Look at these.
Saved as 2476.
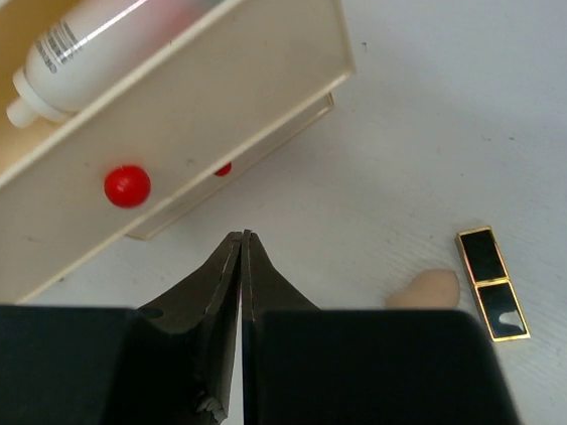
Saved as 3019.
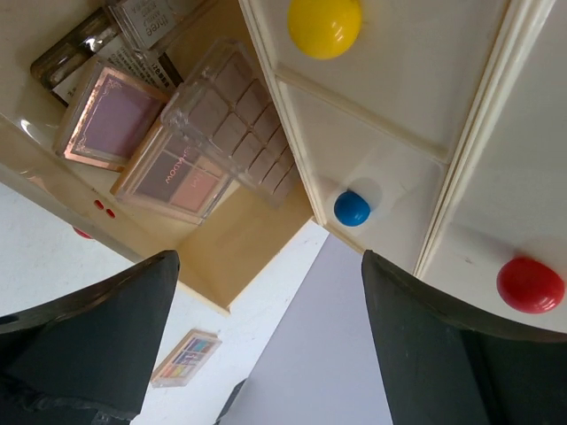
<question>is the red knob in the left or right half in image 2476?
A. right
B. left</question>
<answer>B</answer>
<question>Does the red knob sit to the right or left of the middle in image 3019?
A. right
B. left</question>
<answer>A</answer>
